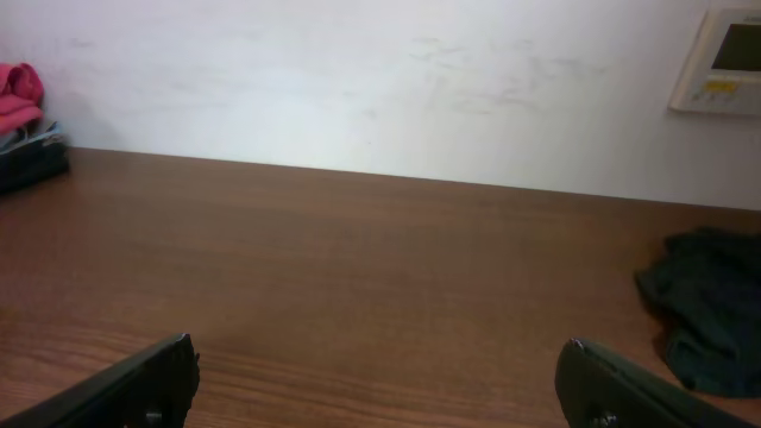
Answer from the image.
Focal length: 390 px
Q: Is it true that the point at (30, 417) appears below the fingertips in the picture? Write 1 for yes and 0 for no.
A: 1.
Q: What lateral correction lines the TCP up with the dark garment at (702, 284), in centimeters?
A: Right: 30.5 cm.
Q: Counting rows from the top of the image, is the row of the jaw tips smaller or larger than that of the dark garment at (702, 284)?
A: Larger.
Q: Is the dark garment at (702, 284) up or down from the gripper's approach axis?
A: Down.
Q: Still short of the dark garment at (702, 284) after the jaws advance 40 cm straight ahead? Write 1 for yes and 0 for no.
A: 0
